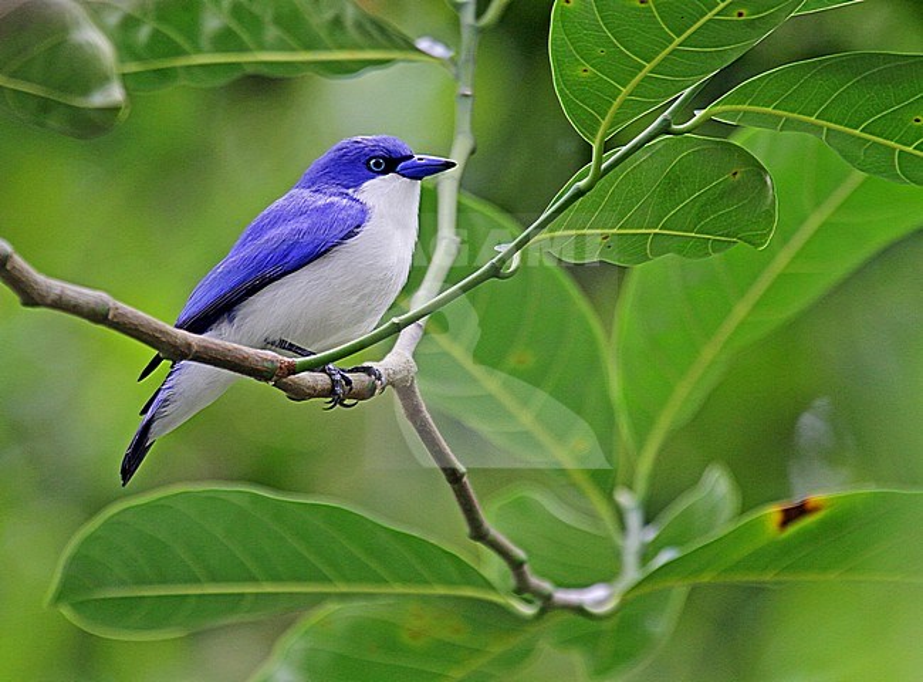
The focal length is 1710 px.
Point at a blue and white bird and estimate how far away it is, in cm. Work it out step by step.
Location: (301, 274)
Edges: (122, 462), (440, 158)
Size in the image = √((440 - 122)² + (462 - 158)²) = 440 px
Physical size ≈ 12.9 cm
Distance = focal length × physical size / size in the image = 1710 × 12.9 / 440 = 50.1 cm
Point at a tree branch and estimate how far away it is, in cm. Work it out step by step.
Location: (483, 524)
Edges: (395, 388), (594, 613)
Size in the image = √((594 - 395)² + (613 - 388)²) = 300 px
Physical size ≈ 10.1 cm
Distance = focal length × physical size / size in the image = 1710 × 10.1 / 300 = 57.6 cm
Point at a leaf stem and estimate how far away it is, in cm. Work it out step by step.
Location: (509, 250)
Edges: (296, 370), (702, 85)
Size in the image = √((702 - 296)² + (370 - 85)²) = 496 px
Physical size ≈ 13.0 cm
Distance = focal length × physical size / size in the image = 1710 × 13.0 / 496 = 44.8 cm
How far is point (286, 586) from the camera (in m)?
0.675
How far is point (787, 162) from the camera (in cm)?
66.4
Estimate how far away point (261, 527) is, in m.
0.654
